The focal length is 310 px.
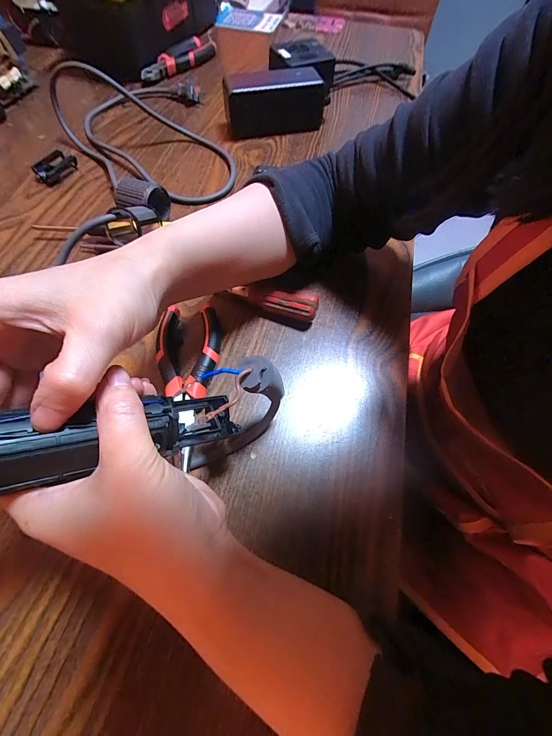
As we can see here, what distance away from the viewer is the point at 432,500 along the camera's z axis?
369 mm

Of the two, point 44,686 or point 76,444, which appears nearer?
point 76,444

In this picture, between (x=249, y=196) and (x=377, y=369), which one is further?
(x=377, y=369)

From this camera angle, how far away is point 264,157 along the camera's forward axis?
0.413 meters

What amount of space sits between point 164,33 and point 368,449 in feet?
2.343

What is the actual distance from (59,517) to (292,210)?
0.236 m

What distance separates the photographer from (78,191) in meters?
0.373

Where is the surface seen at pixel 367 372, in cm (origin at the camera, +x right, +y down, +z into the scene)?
(8.0, 0.4, 27.2)

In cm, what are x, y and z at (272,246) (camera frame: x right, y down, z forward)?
(-0.3, -9.4, 24.0)

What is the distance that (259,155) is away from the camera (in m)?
0.417

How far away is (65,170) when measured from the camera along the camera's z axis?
0.381 metres

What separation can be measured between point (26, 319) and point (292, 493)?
18.7cm

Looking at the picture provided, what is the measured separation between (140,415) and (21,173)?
433 mm

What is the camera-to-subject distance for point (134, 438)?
0.136m

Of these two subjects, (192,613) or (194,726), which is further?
(194,726)

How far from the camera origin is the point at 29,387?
162mm

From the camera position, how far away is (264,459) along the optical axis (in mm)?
235

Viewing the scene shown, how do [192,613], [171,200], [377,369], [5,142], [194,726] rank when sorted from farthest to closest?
[5,142], [171,200], [377,369], [194,726], [192,613]

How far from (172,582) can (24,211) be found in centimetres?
42.4

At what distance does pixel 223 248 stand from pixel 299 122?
1.132ft

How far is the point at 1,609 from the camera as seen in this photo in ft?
0.614

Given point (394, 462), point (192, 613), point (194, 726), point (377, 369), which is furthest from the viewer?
point (377, 369)

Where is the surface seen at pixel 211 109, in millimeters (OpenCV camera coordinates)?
(-96, -384, 462)
